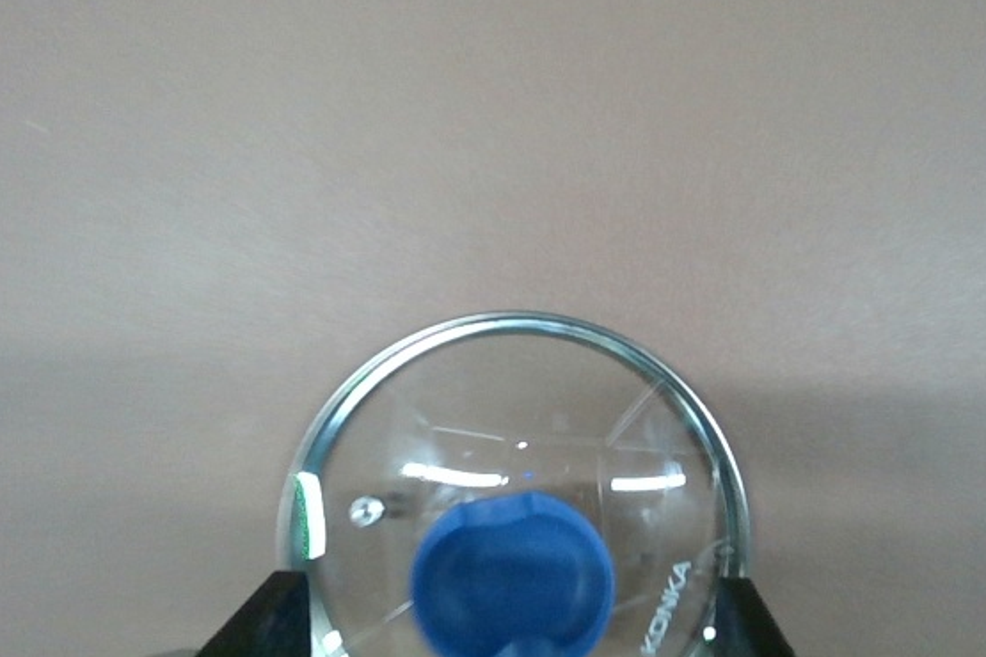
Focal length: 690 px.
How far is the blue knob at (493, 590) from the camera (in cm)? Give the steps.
Physical size ≈ 6.4 cm
Edge pixels: (411, 607), (613, 566)
Size in pixels = √((613 − 411)² + (607 − 566)²) = 206 px
Distance from the camera = focal length × physical size / size in pixels = 690 × 6.4 / 206 = 21.4 cm
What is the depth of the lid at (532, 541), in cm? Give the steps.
Physical size ≈ 17.8 cm
Edge pixels: (279, 541), (748, 541)
Size in pixels = 748 − 279 = 469 px
Distance from the camera = focal length × physical size / size in pixels = 690 × 17.8 / 469 = 26.2 cm
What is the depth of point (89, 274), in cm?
25.7
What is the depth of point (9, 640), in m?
0.26
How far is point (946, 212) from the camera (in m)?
0.26
